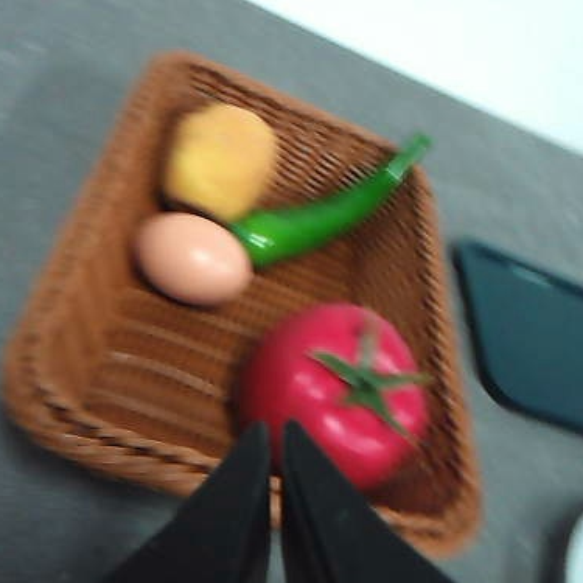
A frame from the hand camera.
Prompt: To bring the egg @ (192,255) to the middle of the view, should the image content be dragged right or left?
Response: Right.

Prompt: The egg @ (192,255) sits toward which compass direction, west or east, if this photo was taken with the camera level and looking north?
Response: West.

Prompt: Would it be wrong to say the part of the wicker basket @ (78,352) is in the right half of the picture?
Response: Yes.

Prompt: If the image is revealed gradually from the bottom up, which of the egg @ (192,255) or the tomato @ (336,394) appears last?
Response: The egg.

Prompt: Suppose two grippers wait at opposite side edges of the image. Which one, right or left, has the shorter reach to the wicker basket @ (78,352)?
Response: Left.

